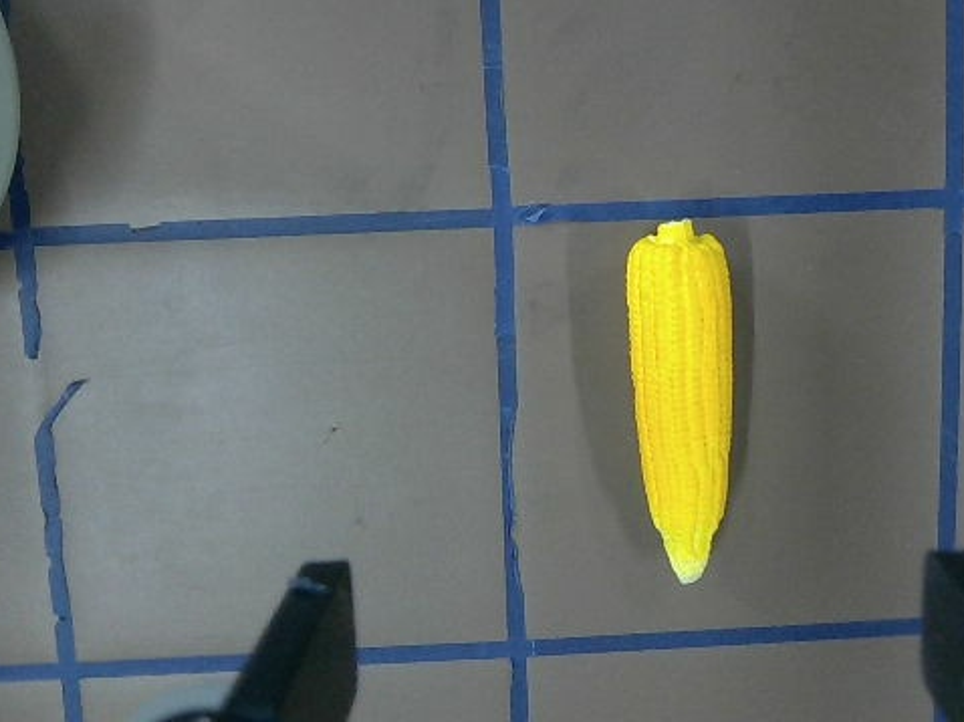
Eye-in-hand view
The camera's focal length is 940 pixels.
Say how the jaws should travel, in their own frame, to arrive at the corn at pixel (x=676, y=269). I need it in centimeters. Answer in JSON. Use signs: + is left and up and forward.
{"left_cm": -4.0, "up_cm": 1.4, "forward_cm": 29.0}
